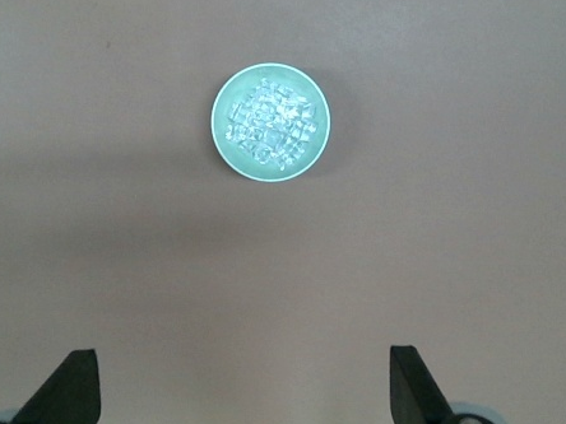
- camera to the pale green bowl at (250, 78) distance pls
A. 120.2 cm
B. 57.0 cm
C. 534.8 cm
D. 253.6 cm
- B.
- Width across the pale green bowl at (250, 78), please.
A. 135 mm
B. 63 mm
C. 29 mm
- A.
